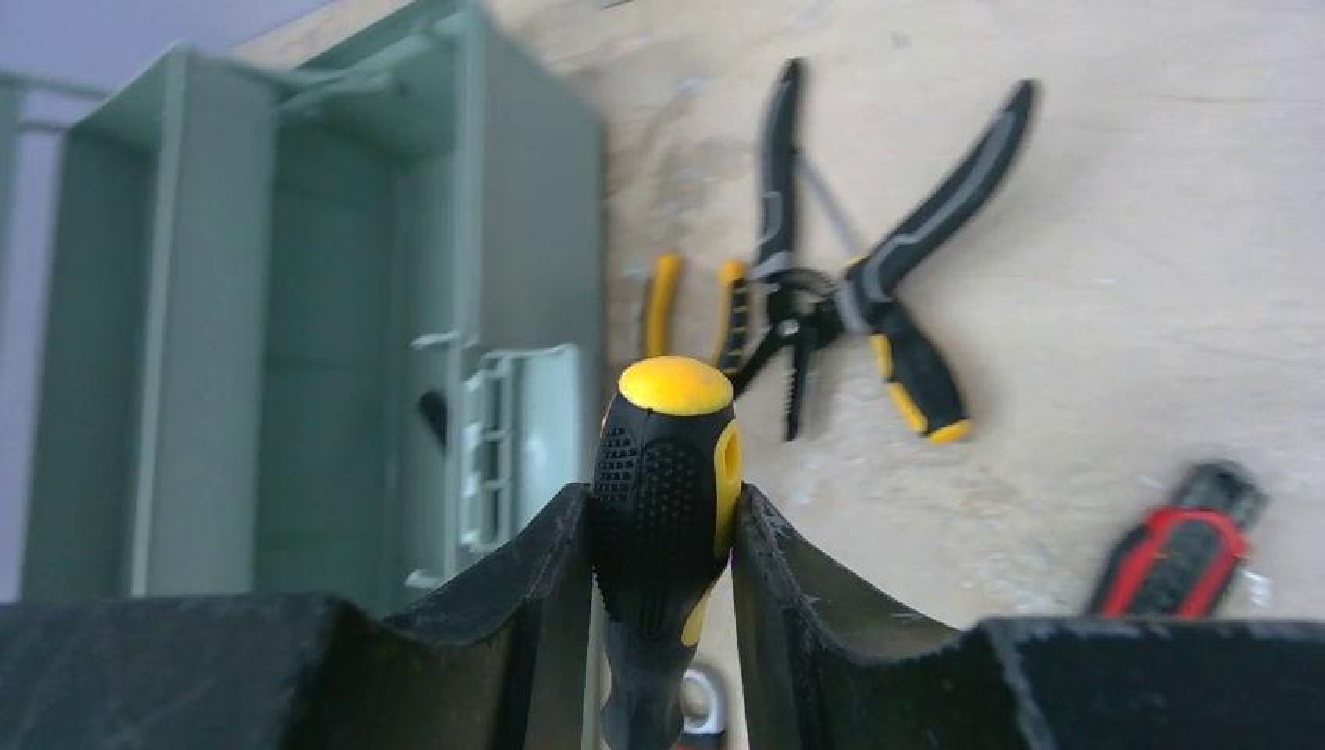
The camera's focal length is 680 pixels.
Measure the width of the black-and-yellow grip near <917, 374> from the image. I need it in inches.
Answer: 0.9in.
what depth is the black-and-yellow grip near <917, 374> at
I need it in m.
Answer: 0.260m.
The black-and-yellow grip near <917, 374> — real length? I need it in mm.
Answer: 56mm.
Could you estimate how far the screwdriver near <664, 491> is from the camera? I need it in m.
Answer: 0.125m.
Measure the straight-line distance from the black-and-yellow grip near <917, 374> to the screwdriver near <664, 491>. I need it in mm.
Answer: 167mm.
